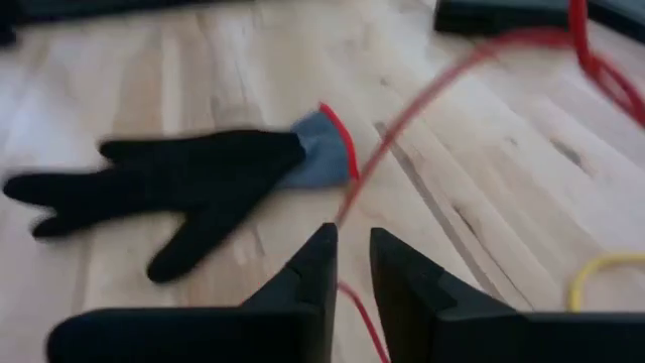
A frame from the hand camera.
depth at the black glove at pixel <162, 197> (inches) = 9
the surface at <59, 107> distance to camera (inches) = 12
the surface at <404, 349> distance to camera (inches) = 3
